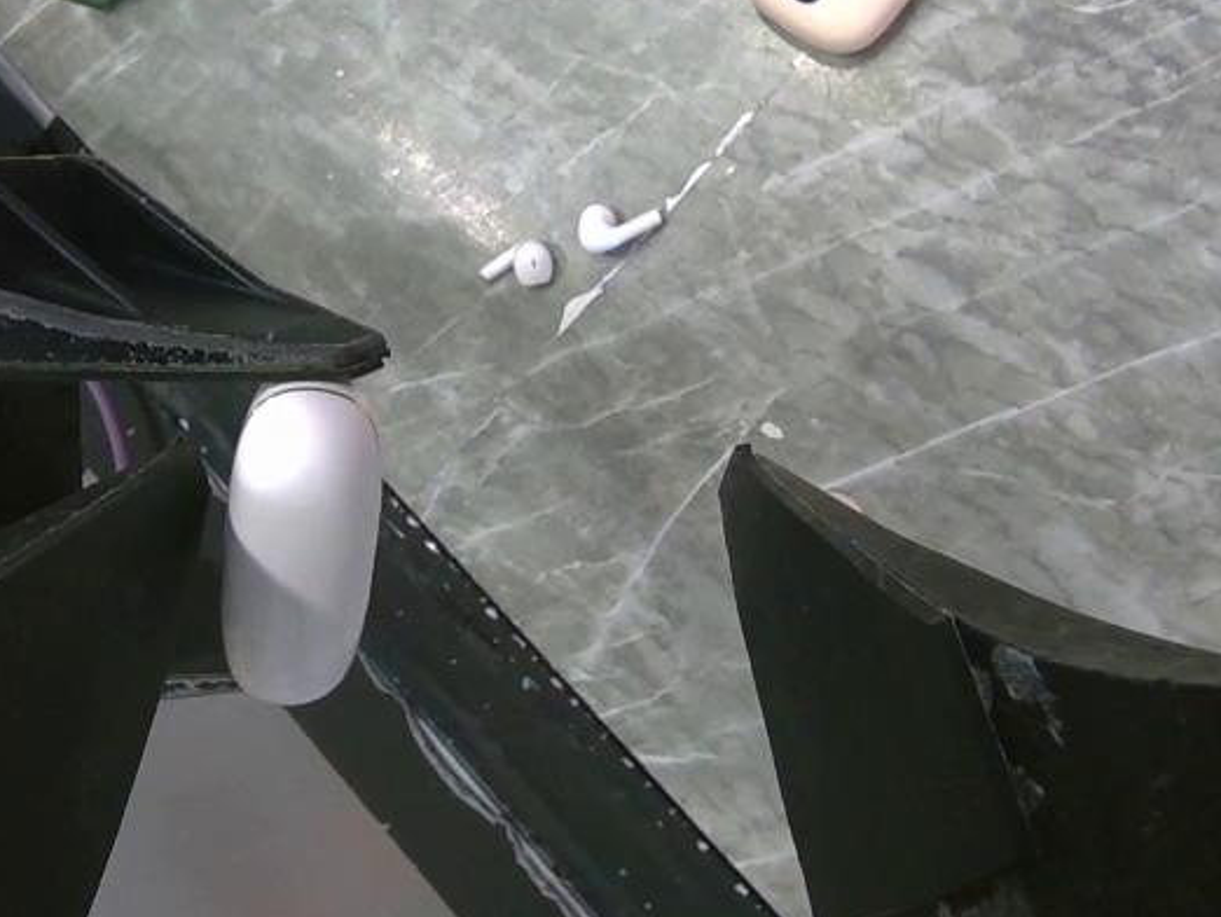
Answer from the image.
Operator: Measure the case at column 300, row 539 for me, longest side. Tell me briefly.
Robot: Somewhere around 2 in.
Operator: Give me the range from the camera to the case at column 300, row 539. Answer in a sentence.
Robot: I'd estimate 5 in.
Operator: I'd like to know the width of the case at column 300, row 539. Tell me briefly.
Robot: roughly 1 in
